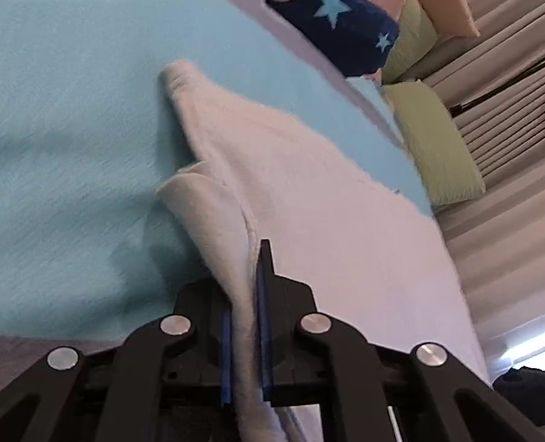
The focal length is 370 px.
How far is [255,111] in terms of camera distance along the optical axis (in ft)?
0.636

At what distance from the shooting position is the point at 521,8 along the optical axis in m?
1.227

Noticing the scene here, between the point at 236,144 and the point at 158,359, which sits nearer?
the point at 158,359

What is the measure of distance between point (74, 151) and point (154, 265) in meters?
0.046

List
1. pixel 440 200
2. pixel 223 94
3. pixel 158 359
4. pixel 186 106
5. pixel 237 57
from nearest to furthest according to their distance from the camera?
1. pixel 158 359
2. pixel 186 106
3. pixel 223 94
4. pixel 237 57
5. pixel 440 200

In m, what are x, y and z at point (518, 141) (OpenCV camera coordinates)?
(0.986, -0.267, 1.231)

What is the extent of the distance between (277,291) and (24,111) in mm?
96

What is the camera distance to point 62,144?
0.339 ft

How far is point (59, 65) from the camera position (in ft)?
0.369

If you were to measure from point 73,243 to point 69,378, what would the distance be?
47 mm

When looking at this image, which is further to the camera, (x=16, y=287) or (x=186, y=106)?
(x=186, y=106)

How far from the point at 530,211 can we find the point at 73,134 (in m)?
1.530

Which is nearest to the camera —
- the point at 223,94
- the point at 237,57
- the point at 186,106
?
the point at 186,106

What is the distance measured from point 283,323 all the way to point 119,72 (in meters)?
0.119

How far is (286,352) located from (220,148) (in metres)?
0.101

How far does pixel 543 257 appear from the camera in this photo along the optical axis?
1.158m

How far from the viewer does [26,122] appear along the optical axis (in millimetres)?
97

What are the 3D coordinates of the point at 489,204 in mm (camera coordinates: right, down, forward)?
(865, -30, 1311)

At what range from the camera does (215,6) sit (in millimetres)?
238

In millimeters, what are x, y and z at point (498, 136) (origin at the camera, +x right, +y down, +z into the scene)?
(924, -301, 1291)

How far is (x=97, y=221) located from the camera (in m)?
0.105

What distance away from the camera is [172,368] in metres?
0.072

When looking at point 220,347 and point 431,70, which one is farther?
point 431,70
